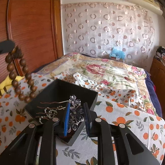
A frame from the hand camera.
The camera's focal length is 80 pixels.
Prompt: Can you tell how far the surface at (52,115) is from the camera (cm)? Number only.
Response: 17.3

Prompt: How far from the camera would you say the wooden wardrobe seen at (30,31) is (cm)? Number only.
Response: 63.6

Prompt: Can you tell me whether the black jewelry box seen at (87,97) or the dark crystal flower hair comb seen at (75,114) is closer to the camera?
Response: dark crystal flower hair comb

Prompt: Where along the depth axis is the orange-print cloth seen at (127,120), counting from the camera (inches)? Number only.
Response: 6.6

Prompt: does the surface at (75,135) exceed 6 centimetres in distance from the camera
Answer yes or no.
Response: yes

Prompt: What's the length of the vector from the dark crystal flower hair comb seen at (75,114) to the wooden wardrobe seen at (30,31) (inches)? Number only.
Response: 41.1

